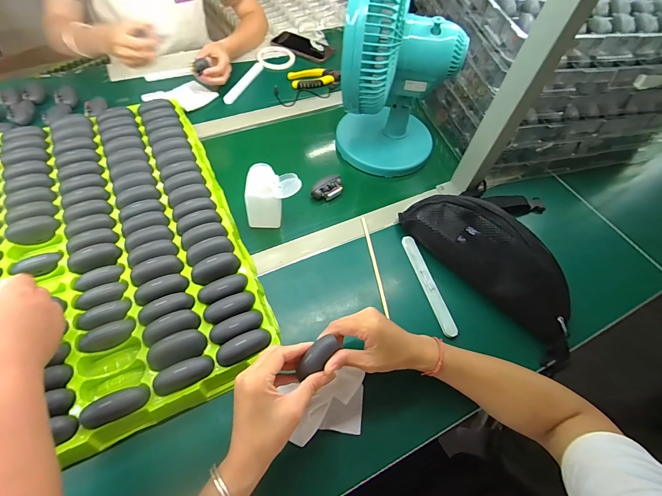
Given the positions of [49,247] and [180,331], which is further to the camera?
[49,247]

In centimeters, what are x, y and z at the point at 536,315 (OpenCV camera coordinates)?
(28.8, 9.4, 46.4)

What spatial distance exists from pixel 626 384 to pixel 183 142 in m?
1.737

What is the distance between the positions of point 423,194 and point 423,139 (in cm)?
14.4

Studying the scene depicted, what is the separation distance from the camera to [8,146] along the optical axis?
0.568 meters

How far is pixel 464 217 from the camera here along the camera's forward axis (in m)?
0.513

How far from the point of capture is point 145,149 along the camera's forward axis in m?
0.604

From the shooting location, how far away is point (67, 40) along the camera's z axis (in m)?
0.666

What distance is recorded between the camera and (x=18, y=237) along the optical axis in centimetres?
49.3

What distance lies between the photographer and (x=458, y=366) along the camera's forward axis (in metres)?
0.397

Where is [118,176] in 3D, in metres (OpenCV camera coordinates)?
(-0.364, -0.123, 0.569)

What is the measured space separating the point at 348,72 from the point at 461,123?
1.031 ft

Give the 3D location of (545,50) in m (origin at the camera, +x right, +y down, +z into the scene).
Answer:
(0.267, -0.246, 0.414)

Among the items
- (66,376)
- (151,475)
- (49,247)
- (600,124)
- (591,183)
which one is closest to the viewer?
(66,376)

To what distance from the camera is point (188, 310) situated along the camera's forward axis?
441 mm

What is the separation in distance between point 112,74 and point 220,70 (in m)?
0.282

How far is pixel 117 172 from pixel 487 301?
2.114ft

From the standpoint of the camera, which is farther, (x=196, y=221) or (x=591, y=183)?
(x=591, y=183)

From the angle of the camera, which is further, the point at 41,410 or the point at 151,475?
the point at 151,475

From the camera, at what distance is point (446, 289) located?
0.512 m

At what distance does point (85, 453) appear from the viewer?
366 millimetres

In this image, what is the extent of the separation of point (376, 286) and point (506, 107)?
1.075 feet

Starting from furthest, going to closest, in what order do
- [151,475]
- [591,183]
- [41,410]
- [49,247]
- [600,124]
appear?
1. [591,183]
2. [600,124]
3. [49,247]
4. [151,475]
5. [41,410]
